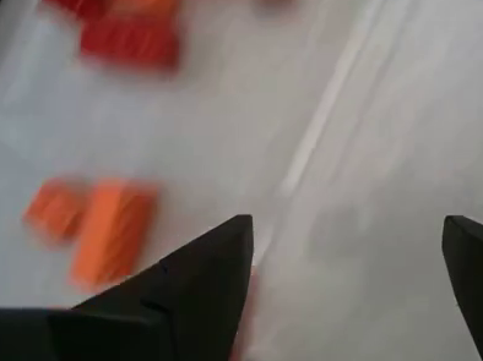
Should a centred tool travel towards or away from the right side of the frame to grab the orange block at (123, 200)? away from
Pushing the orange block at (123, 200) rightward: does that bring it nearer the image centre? yes
